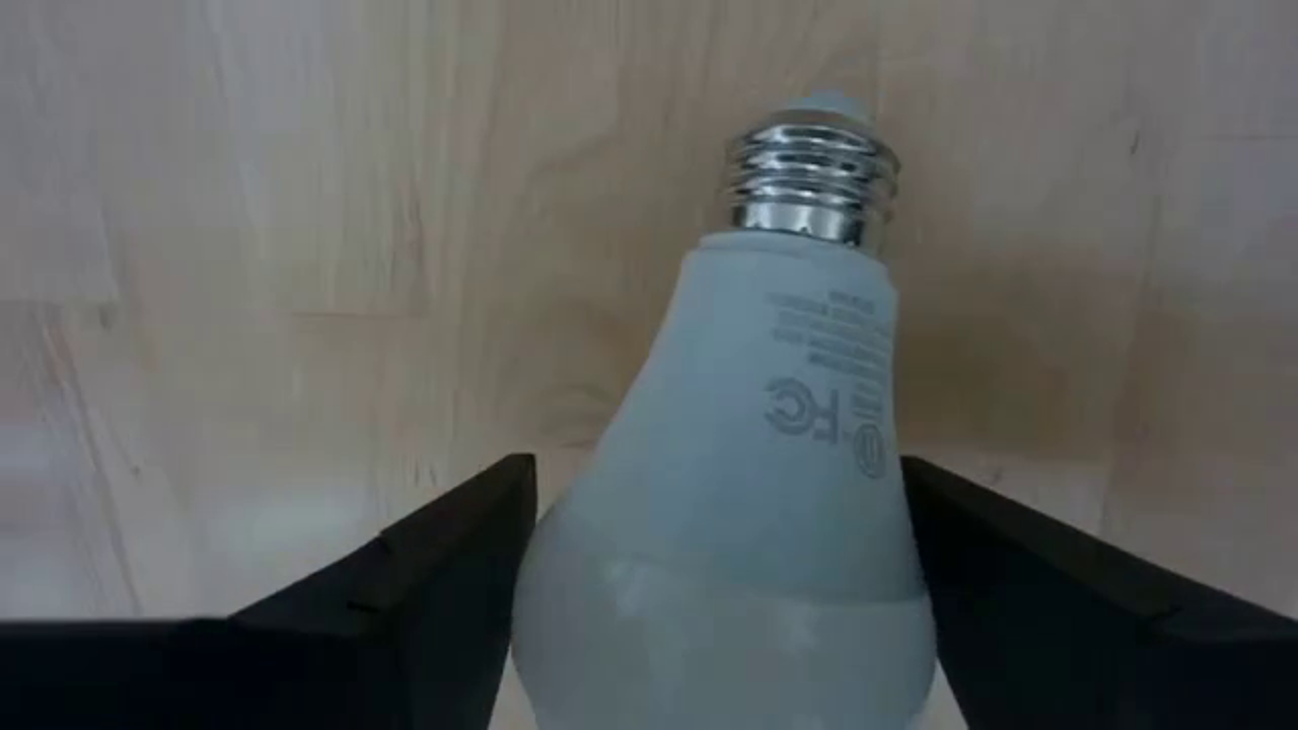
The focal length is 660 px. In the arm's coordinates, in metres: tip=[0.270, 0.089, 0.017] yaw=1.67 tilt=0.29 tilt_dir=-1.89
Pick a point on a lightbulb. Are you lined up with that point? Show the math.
Lightbulb: at (751, 487)
Going straight down, the gripper lands at: (714, 483)
Error right in the picture: about 0.009 m
Error up in the picture: about 0.013 m
Picture right, in the arm's axes = (cos(yaw), sin(yaw)) = (cos(1.67), sin(1.67)) = (-0.099, 0.995)
Picture up, in the arm's axes = (-sin(yaw), cos(yaw)) = (-0.995, -0.099)
Move = error right * picture right + error up * picture up = 0.009 * (-0.099, 0.995) + 0.013 * (-0.995, -0.099) = (-0.014, 0.008) m
Goal = tip + move = (0.270, 0.089) + (-0.014, 0.008) = (0.256, 0.097) m
Distance to move = sqrt((-0.014)^2 + 0.008^2) = 0.016 m
Lined up (within 0.02 m)? 0.016 < 0.02, so yes
